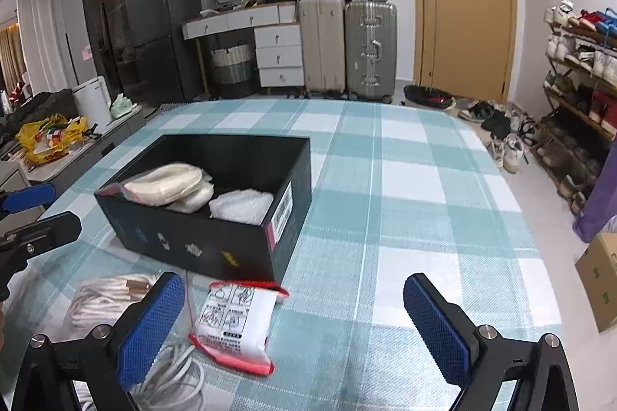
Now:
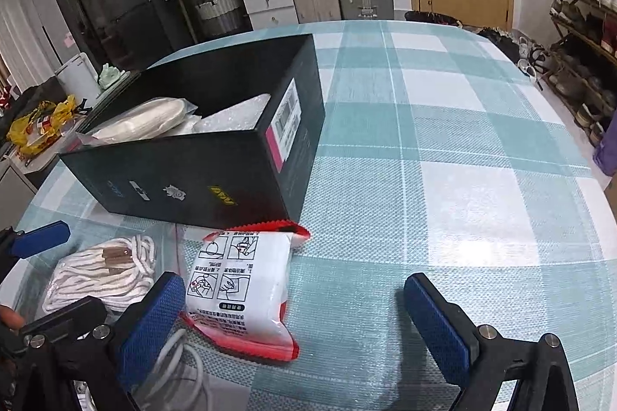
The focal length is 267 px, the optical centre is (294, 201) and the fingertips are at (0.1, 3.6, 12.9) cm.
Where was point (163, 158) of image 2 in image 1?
[189, 225]
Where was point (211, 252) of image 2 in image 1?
[218, 296]
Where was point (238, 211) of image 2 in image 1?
[239, 271]
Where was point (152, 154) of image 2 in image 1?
[181, 220]
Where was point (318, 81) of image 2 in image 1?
[309, 175]
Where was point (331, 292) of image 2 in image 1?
[299, 334]
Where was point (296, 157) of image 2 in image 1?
[285, 238]
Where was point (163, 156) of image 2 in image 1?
[189, 224]
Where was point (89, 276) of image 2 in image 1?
[113, 299]
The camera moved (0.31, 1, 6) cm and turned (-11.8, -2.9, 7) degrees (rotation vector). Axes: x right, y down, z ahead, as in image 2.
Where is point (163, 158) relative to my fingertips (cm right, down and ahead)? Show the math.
Same point in image 1: (189, 225)
Lens distortion: too large to triangulate
Depth ≈ 11.7 cm
Right of the camera ≈ -6.3 cm
Down from the camera ≈ -2.1 cm
From the fingertips = (right, down, depth) - fingertips = (-6.3, -2.1, 11.7) - (0.1, 3.6, 12.9) = (-6.4, -5.7, -1.2) cm
Between the fingers? no
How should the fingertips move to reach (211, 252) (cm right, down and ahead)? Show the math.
Same point in image 1: (218, 296)
Lens distortion: small
Without the rotation = (218, 296) rotated by (11.8, 2.9, -7) degrees = (244, 244)
Parallax in x = 244 - 211 = 33 px
Pixels from centre = 244 - 294 = -50 px
Depth = (focal length · move right - pixels from centre · move ahead) / parallax = (267 · 0.31 - (-50) · 6) / 33 = (82.77 - (-300)) / 33 = 382.77 / 33 = 11.6 cm
Right of the camera ≈ -3.8 cm
Down from the camera ≈ 2.3 cm
From the fingertips = (right, down, depth) - fingertips = (-3.8, 2.3, 11.6) - (0.1, 3.6, 12.9) = (-3.9, -1.3, -1.3) cm
Between the fingers? maybe
